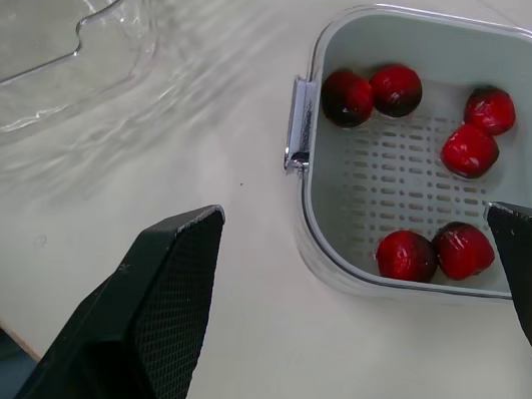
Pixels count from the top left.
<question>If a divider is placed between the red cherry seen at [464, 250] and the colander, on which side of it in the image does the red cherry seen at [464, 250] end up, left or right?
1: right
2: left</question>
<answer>1</answer>
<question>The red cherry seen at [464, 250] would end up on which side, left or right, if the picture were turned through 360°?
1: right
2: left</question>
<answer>1</answer>
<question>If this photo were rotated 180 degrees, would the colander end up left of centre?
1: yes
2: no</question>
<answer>1</answer>
